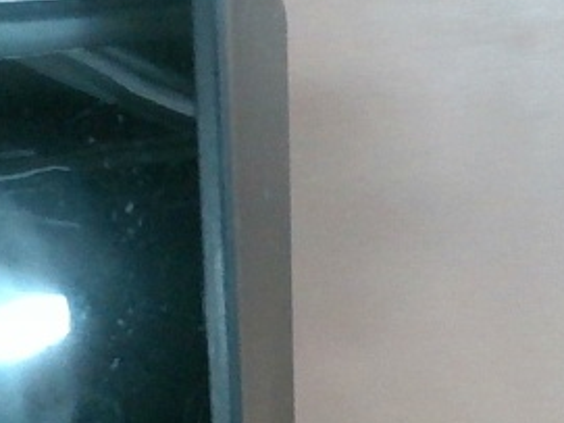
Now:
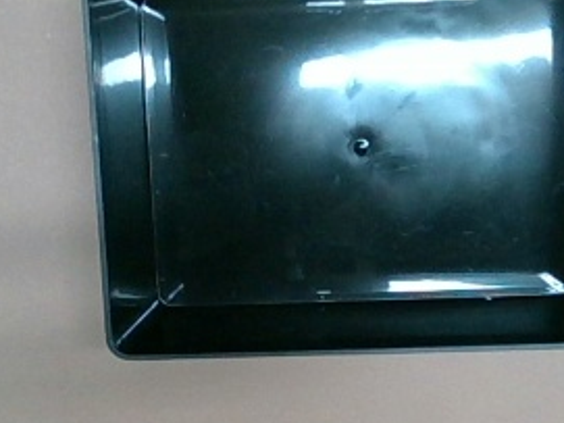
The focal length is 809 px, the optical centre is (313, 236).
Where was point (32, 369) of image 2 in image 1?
out of view
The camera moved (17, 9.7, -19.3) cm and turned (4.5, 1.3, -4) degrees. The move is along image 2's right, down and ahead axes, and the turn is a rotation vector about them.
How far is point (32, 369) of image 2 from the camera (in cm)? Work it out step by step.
Match in image 1: out of view, so can't triangulate
Depth ≈ 59.7 cm
